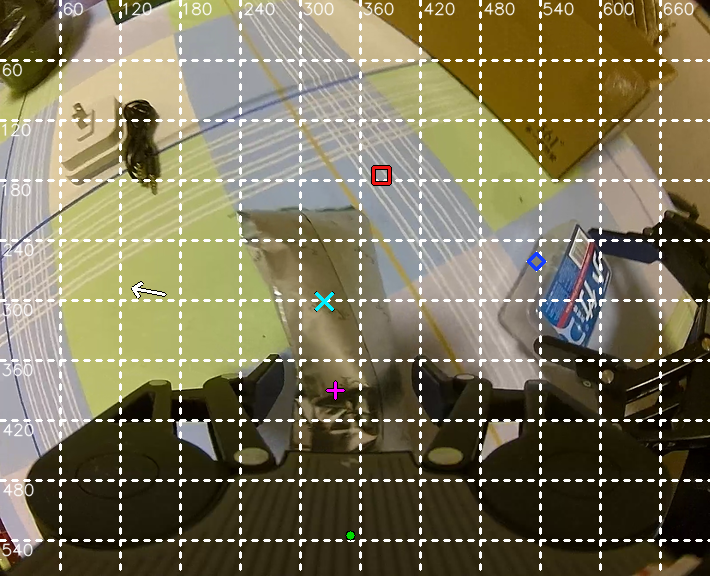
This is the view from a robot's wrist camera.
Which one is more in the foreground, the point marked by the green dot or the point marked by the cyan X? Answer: point marked by the green dot
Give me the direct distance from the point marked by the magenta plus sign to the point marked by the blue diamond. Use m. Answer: 0.159
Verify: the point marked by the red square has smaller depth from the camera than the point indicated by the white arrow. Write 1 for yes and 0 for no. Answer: 0
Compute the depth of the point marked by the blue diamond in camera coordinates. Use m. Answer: 0.194
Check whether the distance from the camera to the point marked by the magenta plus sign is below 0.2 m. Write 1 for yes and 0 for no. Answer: 1
